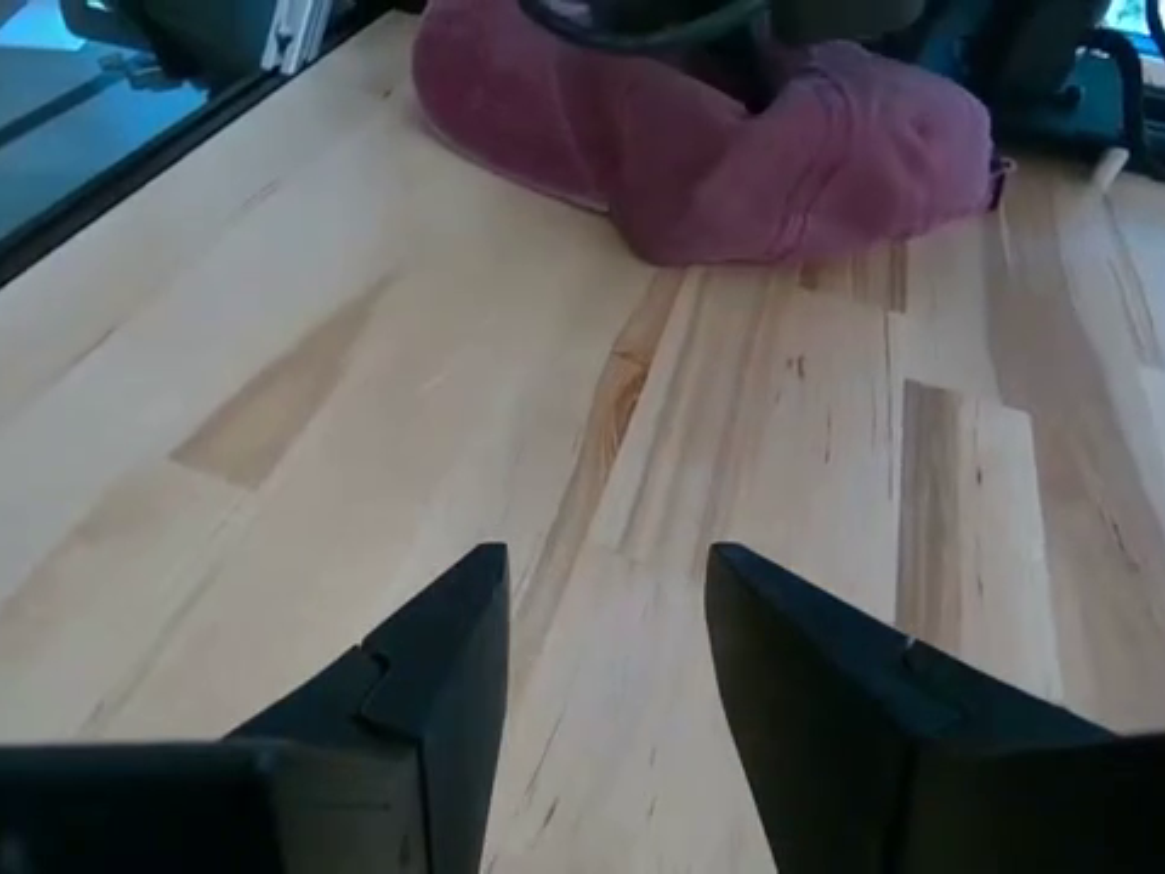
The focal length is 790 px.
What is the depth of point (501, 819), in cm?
17.4
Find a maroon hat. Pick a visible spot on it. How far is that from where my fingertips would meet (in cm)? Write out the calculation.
Where the fingertips would meet: pixel (621, 570), depth ~ 10.9 cm
Maroon hat: pixel (831, 173), depth ~ 29.8 cm
Forward = object depth - fingertip depth = 29.8 - 10.9 = 18.9 cm
Right of the fingertips ~ 9.8 cm
Down from the fingertips ~ -11.9 cm
Straight-line distance = sqrt(forward**2 + right**2 + down**2) = sqrt(18.9**2 + 9.8**2 + (-11.9)**2) = 24.4 cm
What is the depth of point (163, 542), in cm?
21.4
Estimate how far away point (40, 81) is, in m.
2.12
